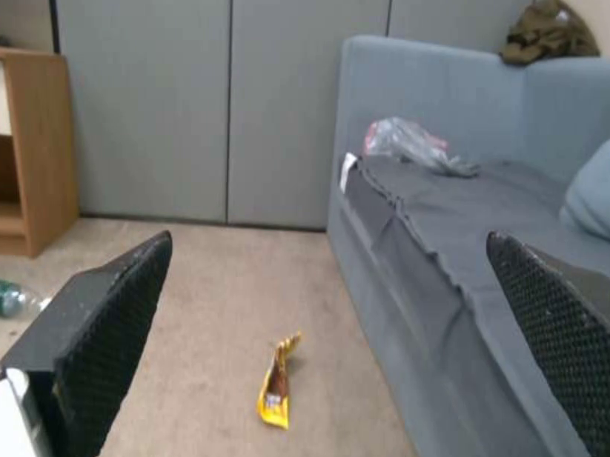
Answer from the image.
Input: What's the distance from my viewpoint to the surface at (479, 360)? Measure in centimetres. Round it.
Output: 42
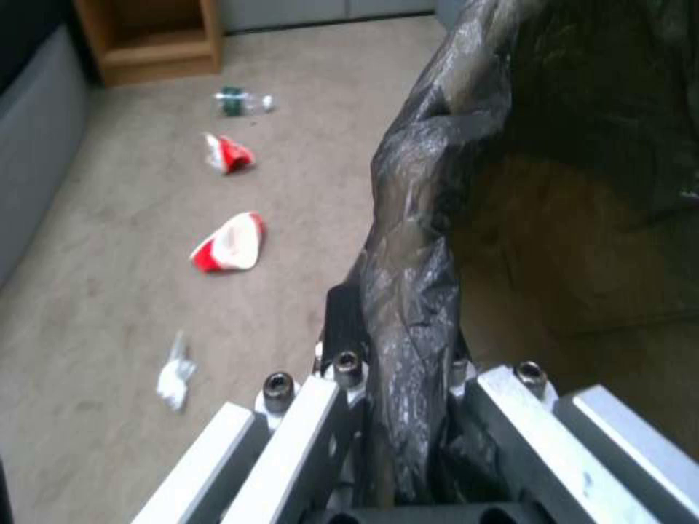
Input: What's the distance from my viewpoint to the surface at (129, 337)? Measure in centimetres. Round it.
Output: 71
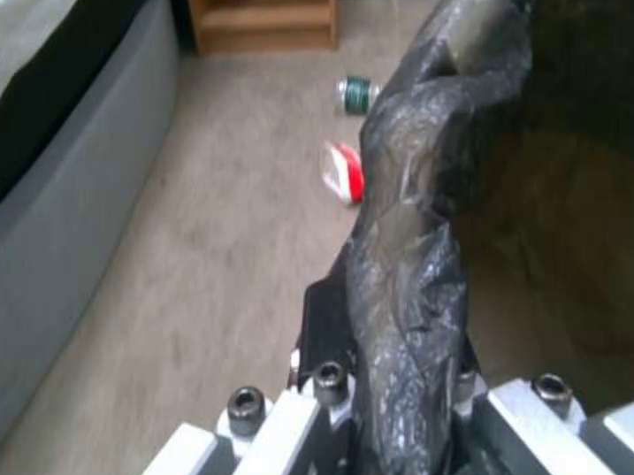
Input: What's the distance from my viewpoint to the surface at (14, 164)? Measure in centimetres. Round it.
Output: 64
